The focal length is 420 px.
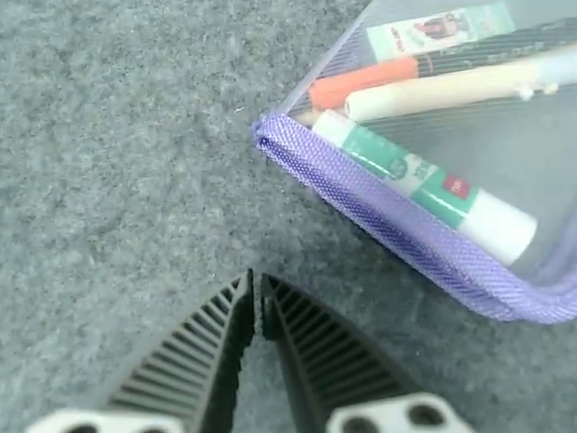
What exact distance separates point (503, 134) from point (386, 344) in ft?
0.317

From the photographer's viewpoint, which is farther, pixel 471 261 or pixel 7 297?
pixel 7 297

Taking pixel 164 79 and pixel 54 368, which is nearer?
pixel 54 368

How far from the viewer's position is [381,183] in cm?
13.9

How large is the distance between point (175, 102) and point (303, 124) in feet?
0.193

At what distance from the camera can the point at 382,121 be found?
171 millimetres

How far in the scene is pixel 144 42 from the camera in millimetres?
184

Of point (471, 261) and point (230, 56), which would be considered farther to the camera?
point (230, 56)

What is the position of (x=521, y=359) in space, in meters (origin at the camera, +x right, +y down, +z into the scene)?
(0.080, 0.049, 0.147)

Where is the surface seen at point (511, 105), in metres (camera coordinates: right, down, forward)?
(0.092, -0.046, 0.175)

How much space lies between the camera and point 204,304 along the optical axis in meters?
0.112

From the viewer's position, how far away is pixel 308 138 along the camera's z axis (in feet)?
0.472

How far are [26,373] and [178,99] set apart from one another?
116 mm

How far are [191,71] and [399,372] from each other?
14.6 centimetres

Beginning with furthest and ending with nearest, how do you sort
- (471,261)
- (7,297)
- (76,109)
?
(76,109) → (7,297) → (471,261)

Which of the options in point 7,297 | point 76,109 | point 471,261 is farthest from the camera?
point 76,109

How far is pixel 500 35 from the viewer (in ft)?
0.593

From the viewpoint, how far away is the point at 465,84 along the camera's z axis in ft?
0.556

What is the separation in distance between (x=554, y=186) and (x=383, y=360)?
0.118 m

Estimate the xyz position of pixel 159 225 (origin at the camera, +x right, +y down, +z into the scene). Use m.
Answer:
(-0.049, 0.003, 0.160)

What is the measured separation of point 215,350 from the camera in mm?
96

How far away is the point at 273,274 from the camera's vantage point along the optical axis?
155mm

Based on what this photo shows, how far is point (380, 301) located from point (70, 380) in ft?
0.363
